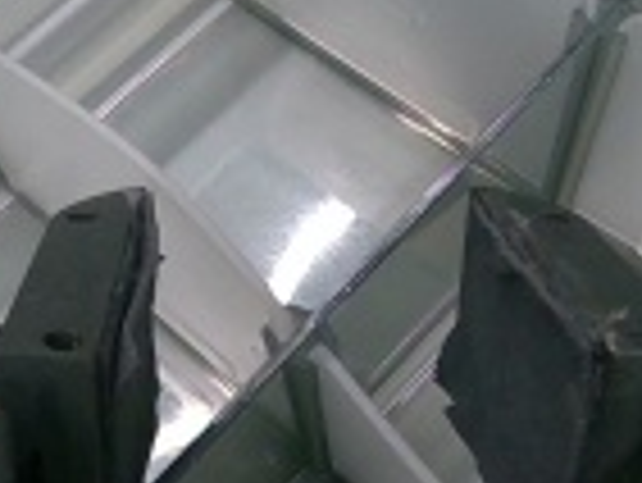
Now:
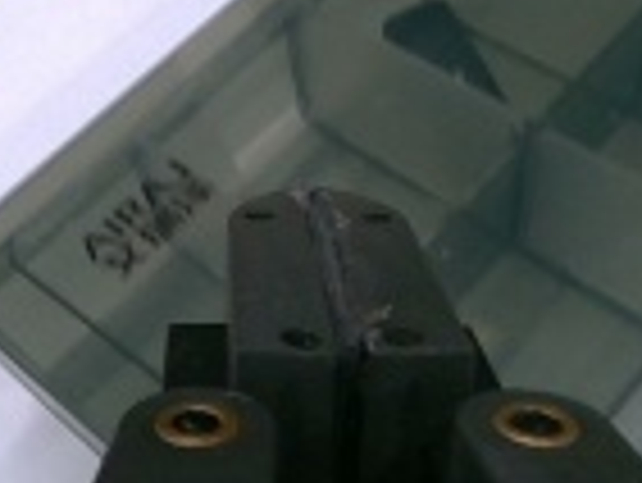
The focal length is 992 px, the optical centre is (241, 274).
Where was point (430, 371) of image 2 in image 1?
on the gripper
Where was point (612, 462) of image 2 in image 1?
on the gripper
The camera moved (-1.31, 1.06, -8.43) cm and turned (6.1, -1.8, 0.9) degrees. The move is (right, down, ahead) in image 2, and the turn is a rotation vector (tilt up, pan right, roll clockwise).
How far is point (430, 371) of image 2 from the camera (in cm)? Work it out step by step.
Match in image 1: it moves with the camera, so can't triangulate
Depth ≈ 8.1 cm
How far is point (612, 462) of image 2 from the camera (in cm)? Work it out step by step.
Match in image 1: it moves with the camera, so can't triangulate
Depth ≈ 7.0 cm
